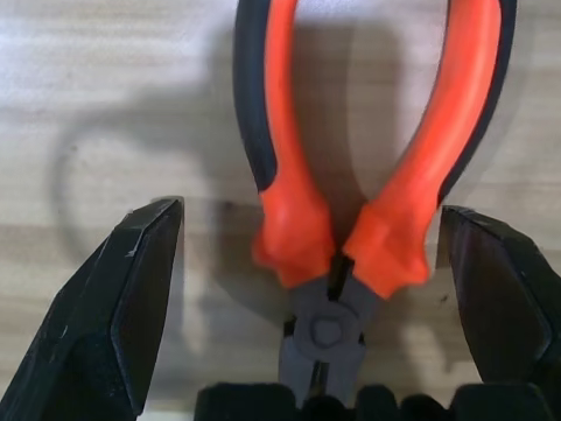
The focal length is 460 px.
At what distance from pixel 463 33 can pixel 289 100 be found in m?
0.041

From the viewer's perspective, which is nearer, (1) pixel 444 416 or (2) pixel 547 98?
(1) pixel 444 416

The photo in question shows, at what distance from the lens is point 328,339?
4.69 inches

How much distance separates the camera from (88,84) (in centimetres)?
12.3

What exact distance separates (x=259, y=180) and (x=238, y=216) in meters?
0.021

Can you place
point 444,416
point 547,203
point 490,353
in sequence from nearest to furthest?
point 444,416 → point 490,353 → point 547,203

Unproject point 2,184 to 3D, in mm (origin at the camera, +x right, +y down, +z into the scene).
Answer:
(-79, -7, 129)

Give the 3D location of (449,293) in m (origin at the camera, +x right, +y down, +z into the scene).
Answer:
(0.048, 0.024, 0.134)

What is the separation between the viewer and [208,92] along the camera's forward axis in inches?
4.82

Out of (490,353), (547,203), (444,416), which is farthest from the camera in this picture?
(547,203)

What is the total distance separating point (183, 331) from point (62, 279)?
0.039m

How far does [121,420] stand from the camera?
0.091 metres

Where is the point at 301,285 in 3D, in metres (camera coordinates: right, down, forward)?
(0.005, 0.019, 0.118)

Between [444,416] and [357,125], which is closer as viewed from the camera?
[444,416]

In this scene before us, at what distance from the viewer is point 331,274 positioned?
11.8 cm

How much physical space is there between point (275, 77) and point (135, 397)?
0.072 meters

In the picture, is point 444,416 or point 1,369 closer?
point 444,416

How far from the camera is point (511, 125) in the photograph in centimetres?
12.2

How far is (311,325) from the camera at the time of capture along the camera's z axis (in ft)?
0.390

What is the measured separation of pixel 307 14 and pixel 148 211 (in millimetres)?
65

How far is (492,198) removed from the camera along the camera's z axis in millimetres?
127

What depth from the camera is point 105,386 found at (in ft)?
0.276
